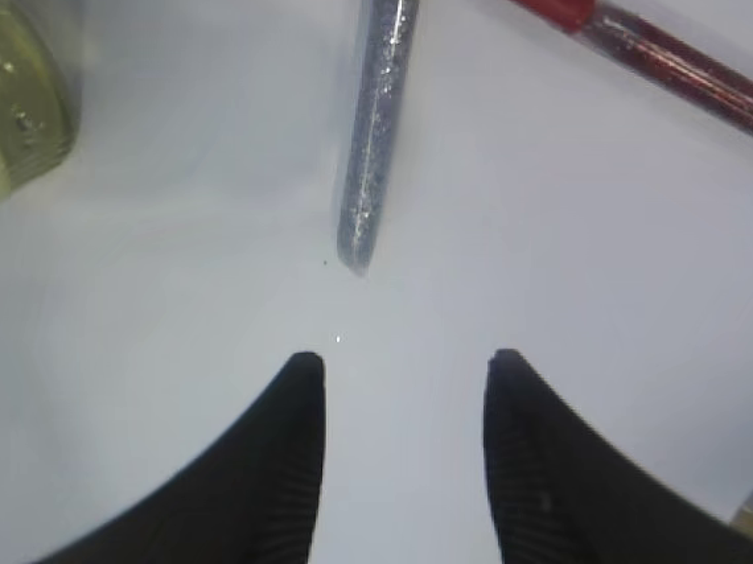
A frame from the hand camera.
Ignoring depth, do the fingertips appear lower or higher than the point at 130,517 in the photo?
The fingertips are higher in the photo.
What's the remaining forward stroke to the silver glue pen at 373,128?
Roughly 11.1 centimetres ahead of the tips.
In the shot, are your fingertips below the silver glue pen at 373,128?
Yes.
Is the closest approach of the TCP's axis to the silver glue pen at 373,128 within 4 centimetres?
Yes
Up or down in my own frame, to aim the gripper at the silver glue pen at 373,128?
Go up.
